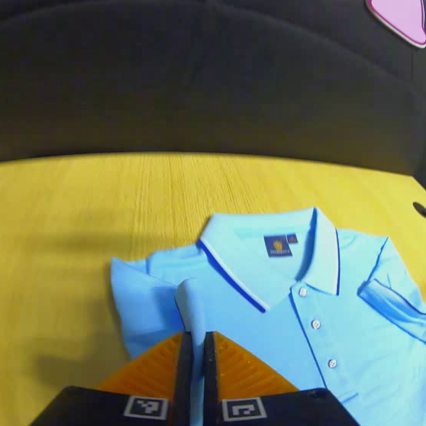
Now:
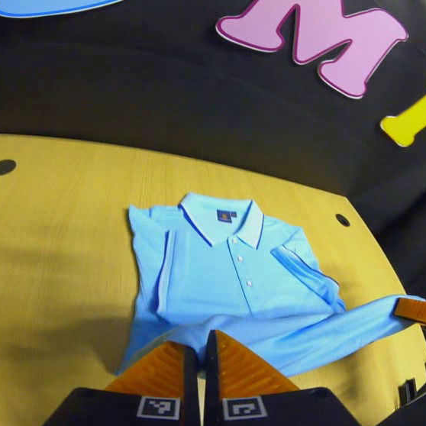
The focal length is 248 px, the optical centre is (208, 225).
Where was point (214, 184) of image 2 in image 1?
[251, 188]
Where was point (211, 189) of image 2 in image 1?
[247, 198]
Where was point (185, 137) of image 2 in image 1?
[189, 122]
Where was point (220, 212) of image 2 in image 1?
[269, 240]
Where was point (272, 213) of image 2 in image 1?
[345, 222]
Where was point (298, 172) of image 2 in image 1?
[362, 153]
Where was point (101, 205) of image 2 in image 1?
[69, 262]
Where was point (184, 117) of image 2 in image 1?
[177, 87]
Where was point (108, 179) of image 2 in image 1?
[80, 211]
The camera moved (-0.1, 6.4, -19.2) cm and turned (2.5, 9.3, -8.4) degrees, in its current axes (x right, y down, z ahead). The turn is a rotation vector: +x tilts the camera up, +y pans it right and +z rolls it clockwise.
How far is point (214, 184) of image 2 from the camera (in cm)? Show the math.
In image 1: (251, 188)
Lens distortion: too large to triangulate
Estimated depth ≈ 54.0 cm
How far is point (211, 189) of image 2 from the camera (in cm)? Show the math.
In image 1: (247, 198)
Lens distortion: too large to triangulate
Estimated depth ≈ 51.9 cm
